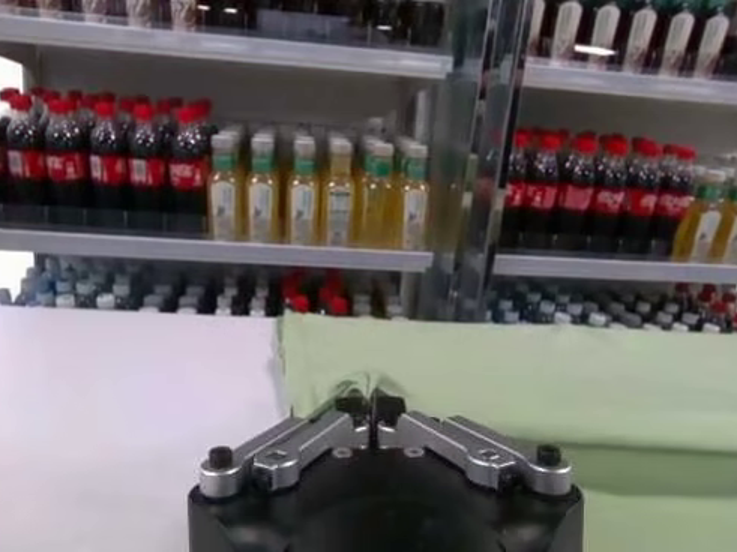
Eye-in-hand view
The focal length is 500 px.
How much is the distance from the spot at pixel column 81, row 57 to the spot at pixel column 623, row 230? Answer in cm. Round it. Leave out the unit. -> 127
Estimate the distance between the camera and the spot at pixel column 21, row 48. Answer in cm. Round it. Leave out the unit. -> 101
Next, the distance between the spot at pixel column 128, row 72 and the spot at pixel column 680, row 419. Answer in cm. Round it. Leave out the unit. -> 124
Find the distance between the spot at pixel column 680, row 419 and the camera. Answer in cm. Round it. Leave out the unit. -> 33
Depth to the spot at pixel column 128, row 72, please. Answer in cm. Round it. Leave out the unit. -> 112
